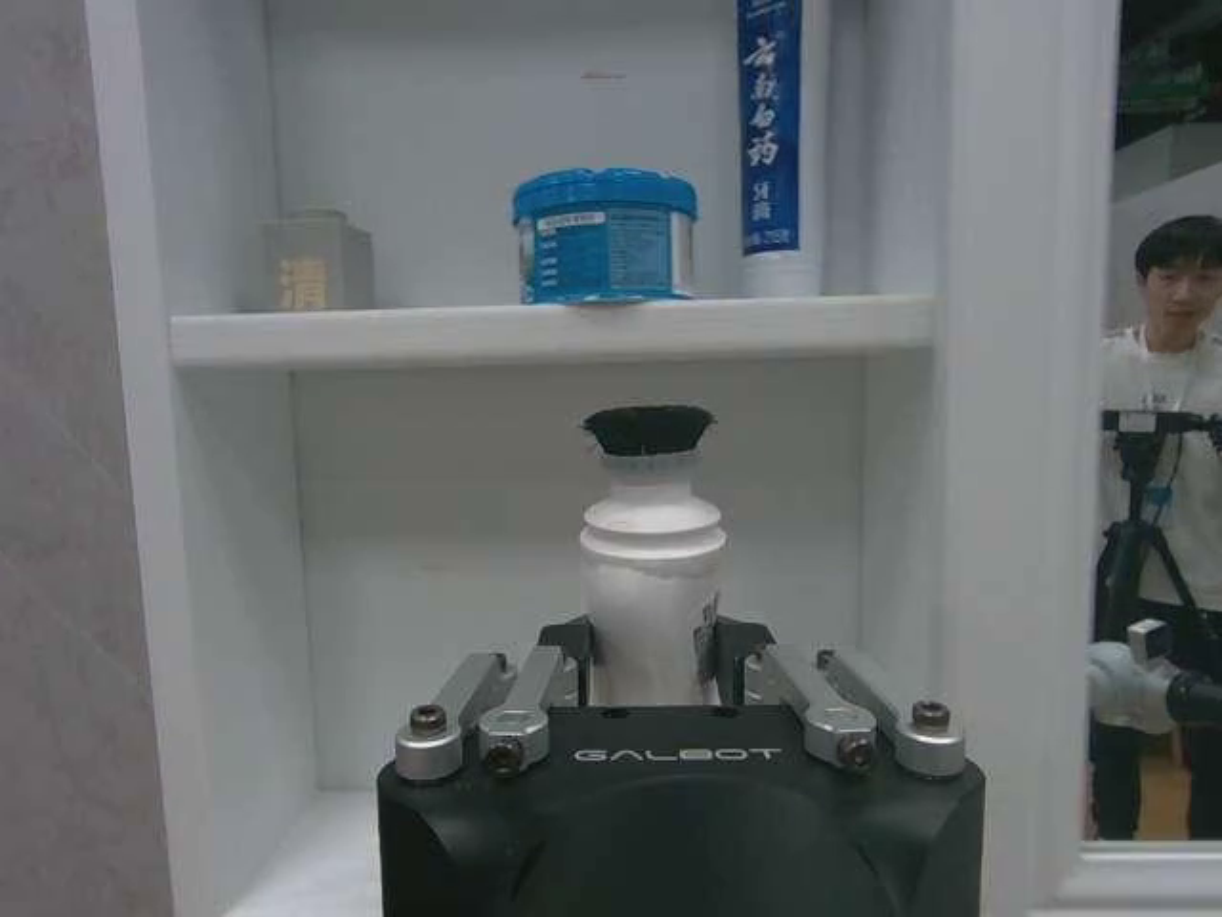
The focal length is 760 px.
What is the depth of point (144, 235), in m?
0.250
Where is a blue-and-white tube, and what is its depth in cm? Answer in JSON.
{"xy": [772, 146], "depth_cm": 30.3}
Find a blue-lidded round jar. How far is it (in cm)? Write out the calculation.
Location: (604, 235)
Endpoints: (520, 236), (692, 236)
Size in pixels = 692 - 520 = 172 px
Actual size ~ 5.8 cm
Depth = focal length * actual size / size in pixels = 760 * 5.8 / 172 = 25.6 cm
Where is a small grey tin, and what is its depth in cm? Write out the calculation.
Location: (317, 264)
Endpoints: (268, 259), (373, 259)
Size in pixels = 373 - 268 = 105 px
Actual size ~ 4.1 cm
Depth = focal length * actual size / size in pixels = 760 * 4.1 / 105 = 29.7 cm
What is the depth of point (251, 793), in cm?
31.1
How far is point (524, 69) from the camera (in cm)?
32.6
